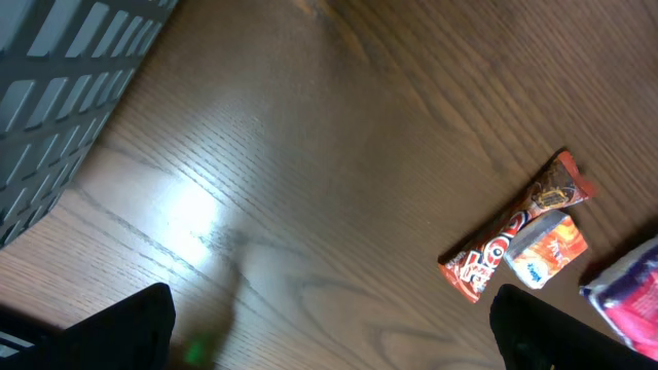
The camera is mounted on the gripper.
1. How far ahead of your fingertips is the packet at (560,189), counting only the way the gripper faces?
About 0.216 m, forward only.
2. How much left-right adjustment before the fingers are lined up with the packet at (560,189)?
From here, 0.223 m right.
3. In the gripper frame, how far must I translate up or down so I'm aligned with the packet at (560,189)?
You'd move 0.072 m down.
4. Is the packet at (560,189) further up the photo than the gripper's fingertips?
Yes.
